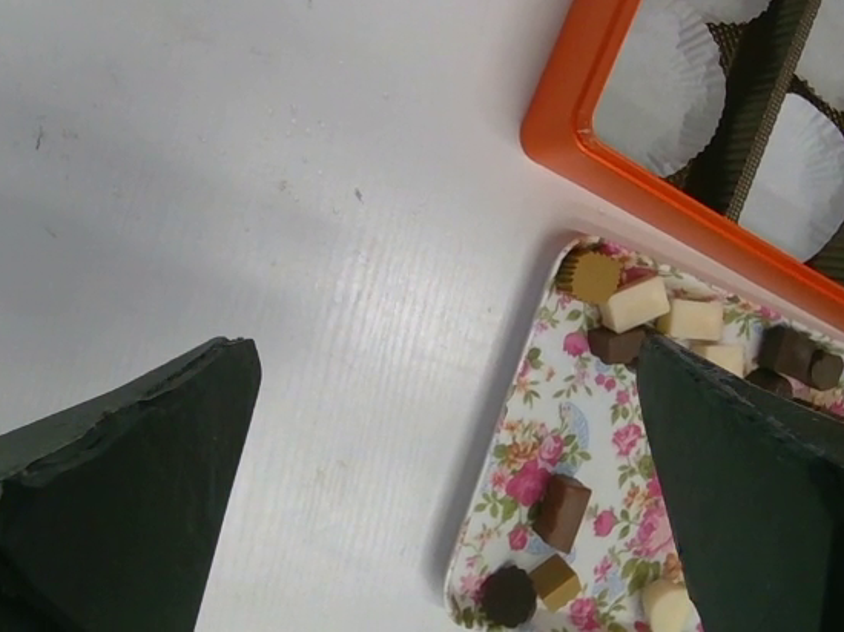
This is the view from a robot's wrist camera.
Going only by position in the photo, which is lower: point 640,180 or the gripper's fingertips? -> the gripper's fingertips
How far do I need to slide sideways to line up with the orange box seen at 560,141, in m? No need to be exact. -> right 0.05 m
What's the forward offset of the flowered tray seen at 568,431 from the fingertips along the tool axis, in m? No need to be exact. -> about 0.08 m
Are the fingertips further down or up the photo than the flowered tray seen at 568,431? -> up
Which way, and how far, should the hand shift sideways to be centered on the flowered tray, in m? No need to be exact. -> right 0.07 m
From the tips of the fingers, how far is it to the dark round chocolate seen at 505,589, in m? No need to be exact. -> about 0.25 m
